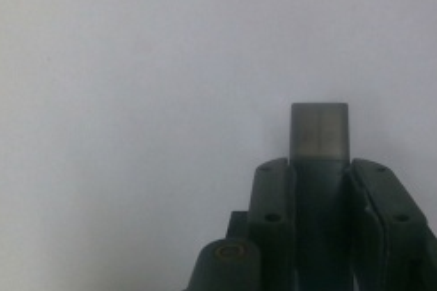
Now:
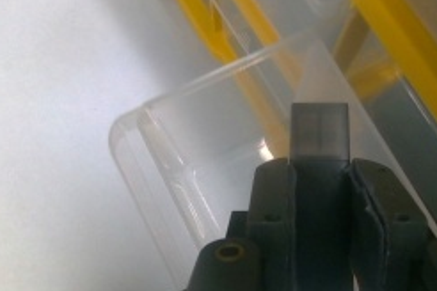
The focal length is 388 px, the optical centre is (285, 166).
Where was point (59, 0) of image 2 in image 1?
out of view
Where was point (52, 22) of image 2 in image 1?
out of view
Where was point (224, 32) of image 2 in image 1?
out of view
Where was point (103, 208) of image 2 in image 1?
out of view
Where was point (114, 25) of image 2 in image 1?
out of view
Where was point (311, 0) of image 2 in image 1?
out of view
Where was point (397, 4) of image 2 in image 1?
out of view
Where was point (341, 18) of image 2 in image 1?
out of view
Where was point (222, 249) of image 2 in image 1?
on the gripper
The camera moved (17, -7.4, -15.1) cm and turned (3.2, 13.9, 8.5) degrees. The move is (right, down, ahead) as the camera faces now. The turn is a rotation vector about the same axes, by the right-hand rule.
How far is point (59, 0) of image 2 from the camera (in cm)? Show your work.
Match in image 1: out of view, so can't triangulate
Depth by eye ≈ 34.4 cm
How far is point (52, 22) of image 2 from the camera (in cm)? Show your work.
Match in image 1: out of view, so can't triangulate
Depth by eye ≈ 33.8 cm
